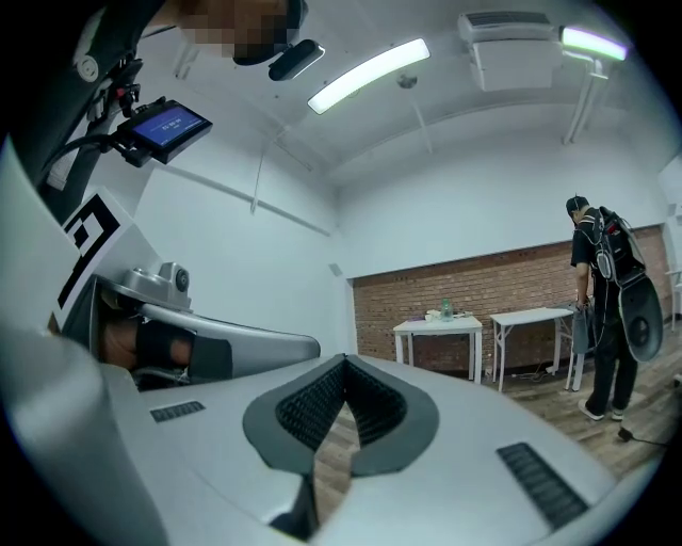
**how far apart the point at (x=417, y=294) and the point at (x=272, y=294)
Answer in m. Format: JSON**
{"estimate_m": 1.69}

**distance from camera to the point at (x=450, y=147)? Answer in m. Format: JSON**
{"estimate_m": 1.64}

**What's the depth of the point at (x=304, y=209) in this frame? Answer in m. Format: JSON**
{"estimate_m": 2.02}

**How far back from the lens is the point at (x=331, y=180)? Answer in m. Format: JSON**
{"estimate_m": 2.54}

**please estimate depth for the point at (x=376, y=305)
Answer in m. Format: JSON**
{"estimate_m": 2.23}

